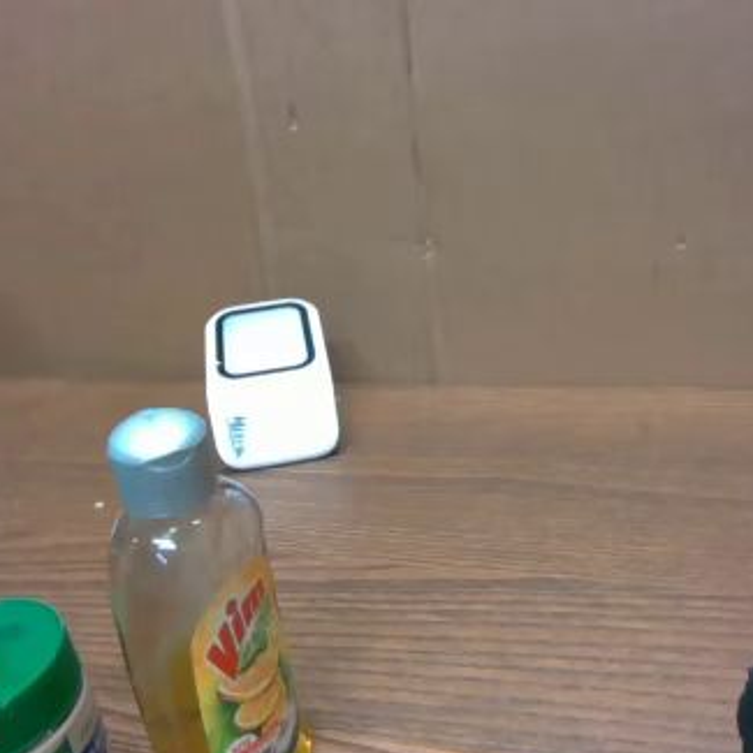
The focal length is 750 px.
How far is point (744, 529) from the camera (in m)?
0.421
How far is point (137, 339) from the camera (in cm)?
74.0
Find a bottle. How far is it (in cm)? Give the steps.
Location: (195, 612)
Edges: (121, 639), (277, 604)
Size in the image = sqrt((277 - 121)^2 + (639 - 604)^2) = 160 px
Physical size ≈ 5.2 cm
Distance from the camera = focal length * physical size / size in the image = 750 * 5.2 / 160 = 24.4 cm
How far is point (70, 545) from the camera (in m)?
0.480
